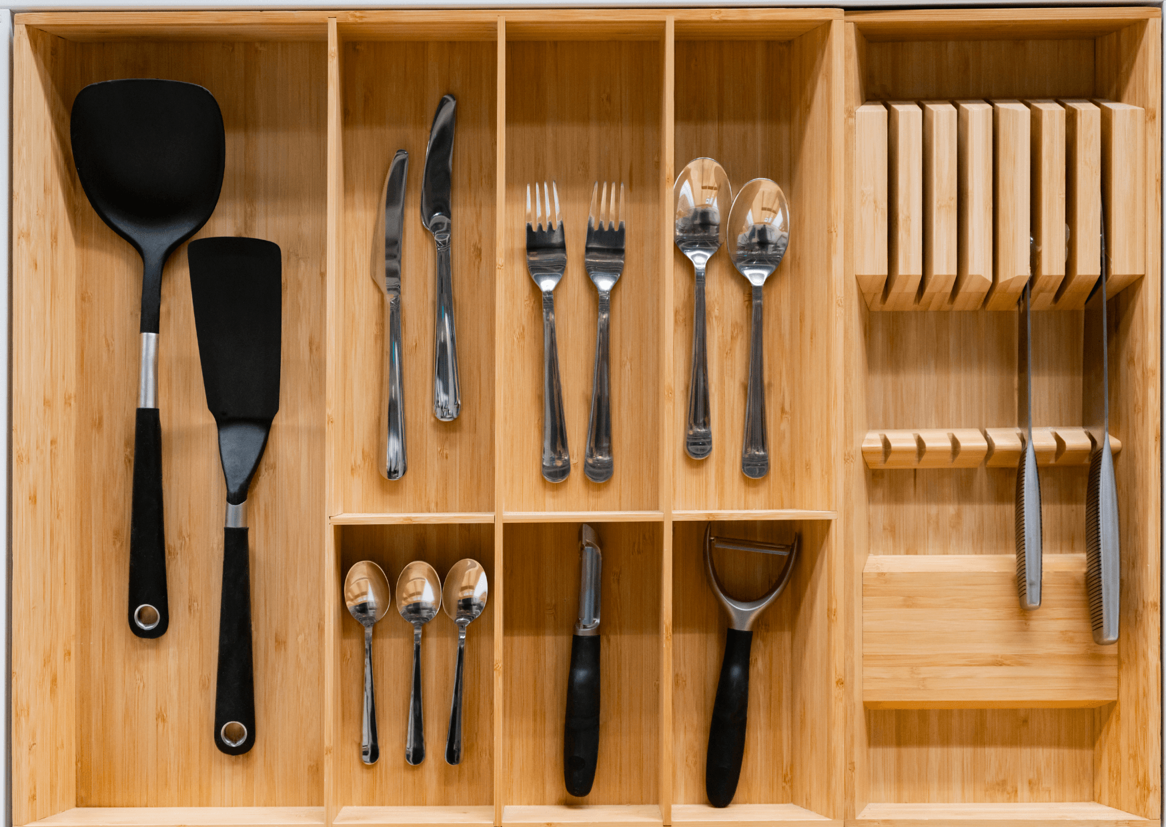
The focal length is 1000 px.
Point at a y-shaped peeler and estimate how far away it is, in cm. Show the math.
Position in the image: (735, 665)
Opposite edges: (718, 805), (751, 541)
Apparent span = √((751 - 718)² + (805 - 541)²) = 266 px
Actual span ≈ 17.3 cm
Depth = focal length × actual span / apparent span = 1000 × 17.3 / 266 = 65.0 cm
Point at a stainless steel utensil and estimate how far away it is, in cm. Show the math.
Position in the image: (1102, 469)
Opposite edges: (1102, 203), (1105, 644)
Apparent span = √((1105 - 1102)² + (644 - 203)²) = 441 px
Actual span ≈ 27.2 cm
Depth = focal length × actual span / apparent span = 1000 × 27.2 / 441 = 61.7 cm
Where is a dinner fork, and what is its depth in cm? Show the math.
Position in the image: (547, 281)
Opposite edges: (542, 183), (556, 482)
Apparent span = √((556 - 542)² + (482 - 183)²) = 299 px
Actual span ≈ 19.7 cm
Depth = focal length × actual span / apparent span = 1000 × 19.7 / 299 = 65.9 cm
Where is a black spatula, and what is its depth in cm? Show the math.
Position in the image: (154, 215)
Opposite edges: (145, 79), (149, 635)
Apparent span = √((149 - 145)² + (635 - 79)²) = 556 px
Actual span ≈ 35.7 cm
Depth = focal length × actual span / apparent span = 1000 × 35.7 / 556 = 64.2 cm
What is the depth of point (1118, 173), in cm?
61.3
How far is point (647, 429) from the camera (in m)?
0.674
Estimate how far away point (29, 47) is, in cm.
61.5
